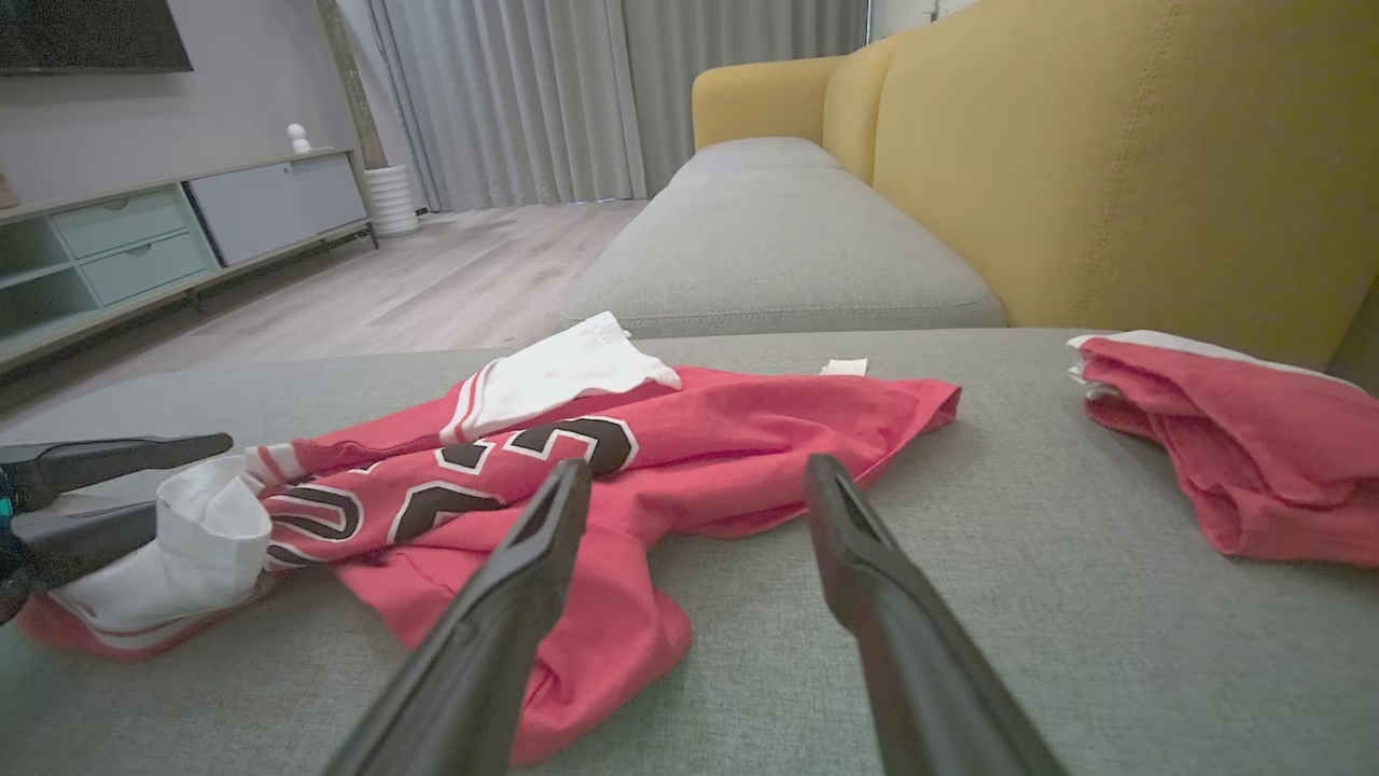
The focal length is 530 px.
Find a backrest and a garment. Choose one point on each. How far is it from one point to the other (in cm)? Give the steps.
Backrest: pixel (1127, 141), depth: about 45.5 cm
Garment: pixel (1266, 427), depth: about 20.3 cm
Gap in the image plane: about 30.0 cm
Depth gap = 45.5 - 20.3 = 25.2 cm
Straight-line distance = sqrt(gap in the image plane^2 + depth gap^2) = sqrt(30.0^2 + 25.2^2) = 39.2 cm
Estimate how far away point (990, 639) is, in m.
0.182
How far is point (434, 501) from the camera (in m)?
0.219
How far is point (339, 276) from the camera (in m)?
2.328
